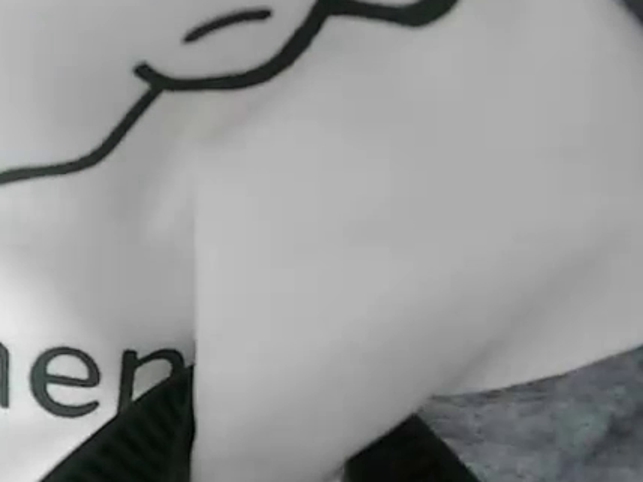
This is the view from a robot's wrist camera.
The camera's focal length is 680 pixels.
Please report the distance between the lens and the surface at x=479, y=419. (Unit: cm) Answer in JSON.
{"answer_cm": 12.6}
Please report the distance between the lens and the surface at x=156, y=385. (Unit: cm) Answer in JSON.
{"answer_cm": 15.1}
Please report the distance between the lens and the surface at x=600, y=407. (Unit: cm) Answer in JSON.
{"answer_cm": 11.0}
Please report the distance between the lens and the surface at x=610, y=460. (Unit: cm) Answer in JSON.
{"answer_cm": 11.4}
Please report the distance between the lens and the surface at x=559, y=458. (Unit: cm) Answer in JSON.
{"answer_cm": 11.4}
